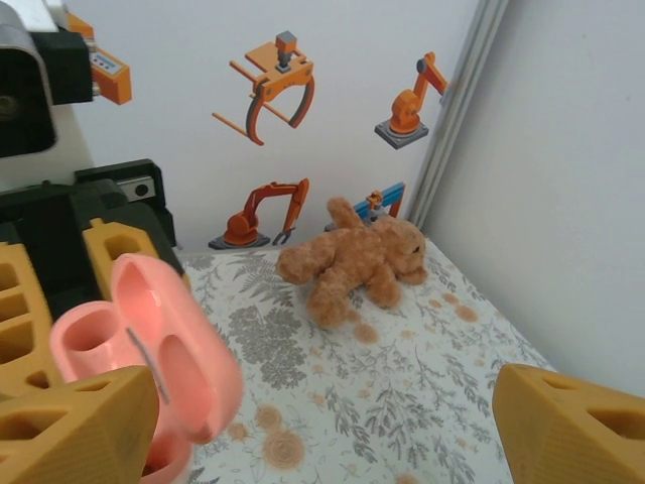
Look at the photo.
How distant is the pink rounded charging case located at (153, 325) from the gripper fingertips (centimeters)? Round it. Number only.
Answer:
6
